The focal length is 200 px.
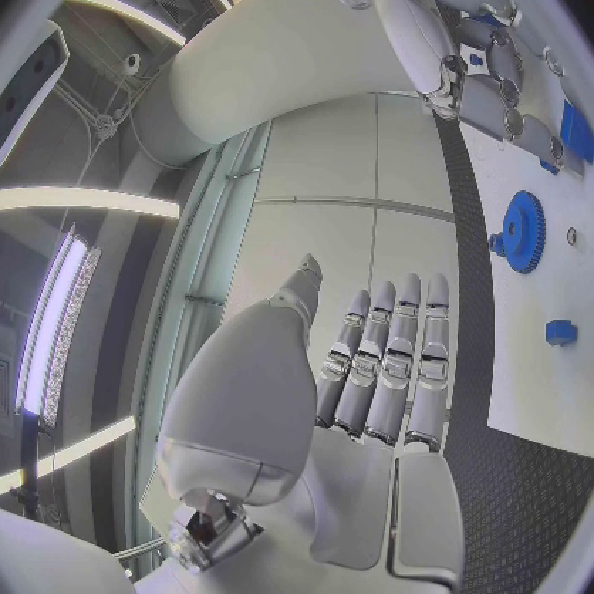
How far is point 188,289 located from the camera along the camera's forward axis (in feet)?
5.939

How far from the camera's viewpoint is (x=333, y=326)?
89.0cm

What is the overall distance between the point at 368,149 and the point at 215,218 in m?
1.673

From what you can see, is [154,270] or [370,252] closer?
[370,252]

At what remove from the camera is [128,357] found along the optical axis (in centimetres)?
126.2

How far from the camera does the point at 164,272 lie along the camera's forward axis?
1.376 m

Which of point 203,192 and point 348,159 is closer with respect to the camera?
point 348,159

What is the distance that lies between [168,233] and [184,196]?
0.295m

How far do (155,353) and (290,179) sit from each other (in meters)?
1.672

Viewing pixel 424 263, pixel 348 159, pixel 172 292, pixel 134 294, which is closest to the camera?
pixel 424 263

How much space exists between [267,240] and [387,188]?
728 mm

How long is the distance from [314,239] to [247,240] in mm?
450

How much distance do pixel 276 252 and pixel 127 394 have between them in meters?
1.641

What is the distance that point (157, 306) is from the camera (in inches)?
54.46

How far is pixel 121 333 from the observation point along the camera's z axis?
1.224 m

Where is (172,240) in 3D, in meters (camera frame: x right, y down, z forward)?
(-1.042, -0.397, 1.390)

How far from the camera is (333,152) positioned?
1.087m

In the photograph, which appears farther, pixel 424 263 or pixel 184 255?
pixel 184 255

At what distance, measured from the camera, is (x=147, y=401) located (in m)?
1.387

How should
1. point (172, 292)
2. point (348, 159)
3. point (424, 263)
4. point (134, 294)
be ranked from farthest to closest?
point (172, 292) > point (134, 294) > point (348, 159) > point (424, 263)

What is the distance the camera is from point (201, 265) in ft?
6.264

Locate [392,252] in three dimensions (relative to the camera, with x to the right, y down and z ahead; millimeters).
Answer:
(465, -180, 858)

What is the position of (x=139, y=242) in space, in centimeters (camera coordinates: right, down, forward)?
(-135.7, -41.1, 131.0)
